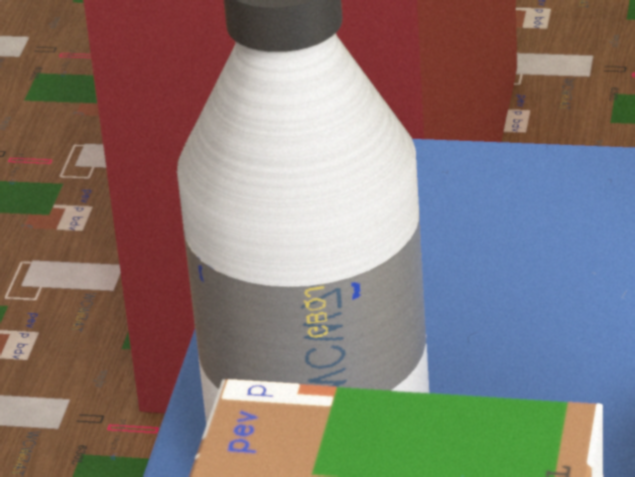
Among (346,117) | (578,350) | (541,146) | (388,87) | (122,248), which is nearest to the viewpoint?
(346,117)

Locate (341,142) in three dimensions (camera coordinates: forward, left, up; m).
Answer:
(0.672, -0.006, 0.025)

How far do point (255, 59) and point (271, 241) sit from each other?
0.047m

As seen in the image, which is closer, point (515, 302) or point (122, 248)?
point (515, 302)

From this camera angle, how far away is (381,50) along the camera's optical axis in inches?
73.11

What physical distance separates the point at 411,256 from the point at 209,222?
57 mm

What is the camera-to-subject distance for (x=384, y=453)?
0.474 meters

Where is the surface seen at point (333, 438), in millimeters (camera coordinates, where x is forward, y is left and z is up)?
(479, -3, -37)

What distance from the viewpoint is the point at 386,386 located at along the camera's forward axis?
0.710 m

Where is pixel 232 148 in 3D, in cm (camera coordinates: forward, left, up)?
(67.4, 2.2, 2.3)

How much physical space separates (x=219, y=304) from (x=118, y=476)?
1.355 m

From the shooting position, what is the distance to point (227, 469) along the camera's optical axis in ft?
1.553

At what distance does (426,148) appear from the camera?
3.053 feet

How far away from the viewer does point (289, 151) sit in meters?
0.669

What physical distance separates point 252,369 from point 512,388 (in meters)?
0.139

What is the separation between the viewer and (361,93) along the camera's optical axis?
0.678 m

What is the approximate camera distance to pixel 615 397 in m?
0.809

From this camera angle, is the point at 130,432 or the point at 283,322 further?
the point at 130,432

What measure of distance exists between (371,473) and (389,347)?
23.5cm

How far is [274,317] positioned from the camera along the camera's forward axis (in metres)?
0.689

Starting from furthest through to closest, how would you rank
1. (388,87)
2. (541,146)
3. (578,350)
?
(388,87)
(541,146)
(578,350)

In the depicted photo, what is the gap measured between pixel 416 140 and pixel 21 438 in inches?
46.97
